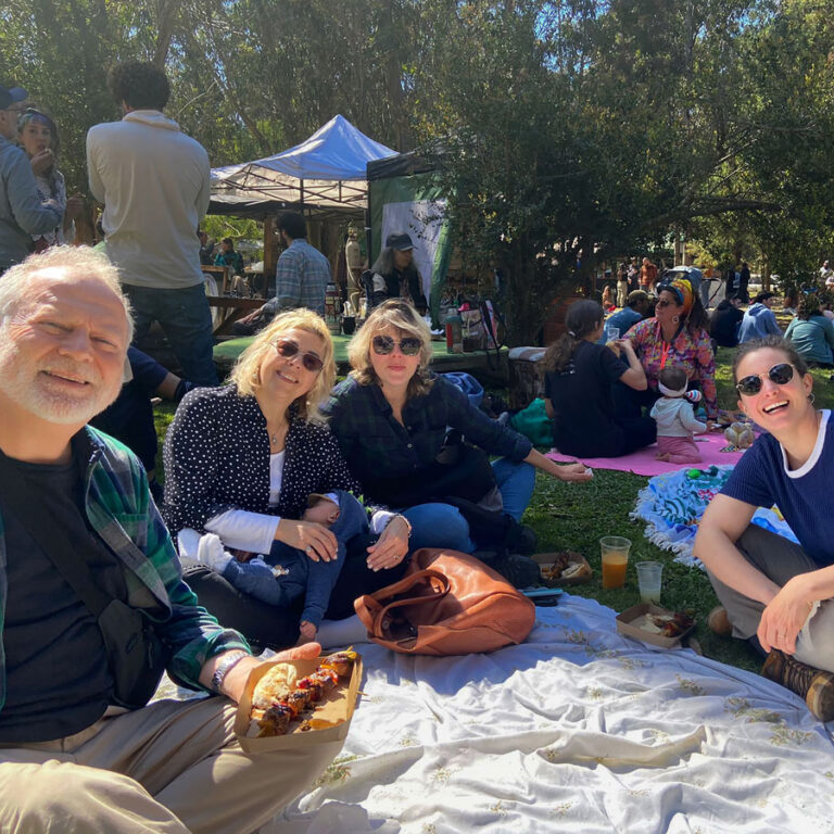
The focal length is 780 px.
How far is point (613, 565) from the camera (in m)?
3.94
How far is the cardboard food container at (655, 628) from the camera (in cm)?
336.7
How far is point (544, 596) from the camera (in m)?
3.73
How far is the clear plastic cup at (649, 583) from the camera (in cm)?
364.5
